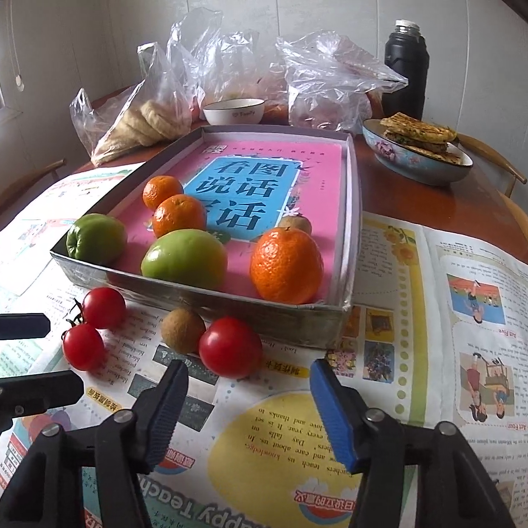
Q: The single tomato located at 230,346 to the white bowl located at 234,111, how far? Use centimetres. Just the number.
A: 40.6
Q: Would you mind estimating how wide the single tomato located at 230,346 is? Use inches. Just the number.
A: 1.3
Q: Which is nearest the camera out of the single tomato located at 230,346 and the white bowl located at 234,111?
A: single tomato
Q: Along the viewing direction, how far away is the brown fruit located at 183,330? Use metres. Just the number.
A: 0.133
